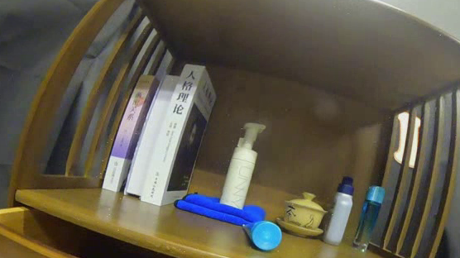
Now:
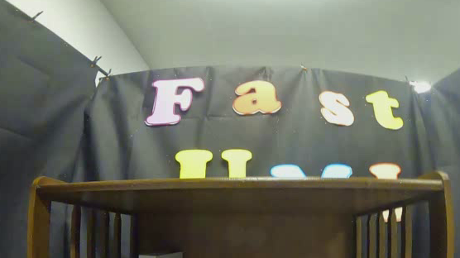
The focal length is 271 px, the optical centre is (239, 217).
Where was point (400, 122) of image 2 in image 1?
hidden
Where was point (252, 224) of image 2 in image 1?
[296, 90]
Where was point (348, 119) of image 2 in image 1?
hidden
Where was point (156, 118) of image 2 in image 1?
hidden
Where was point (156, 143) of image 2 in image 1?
hidden
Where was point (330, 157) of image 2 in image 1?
hidden
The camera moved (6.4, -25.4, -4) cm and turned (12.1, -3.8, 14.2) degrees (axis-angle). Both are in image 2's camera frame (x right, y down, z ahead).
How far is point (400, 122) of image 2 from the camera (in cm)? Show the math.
Same point in image 1: hidden, so can't triangulate
Estimated depth: about 124.3 cm
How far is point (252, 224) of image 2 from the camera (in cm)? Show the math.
Same point in image 1: (296, 90)
Lens distortion: too large to triangulate
Estimated depth: about 63.2 cm
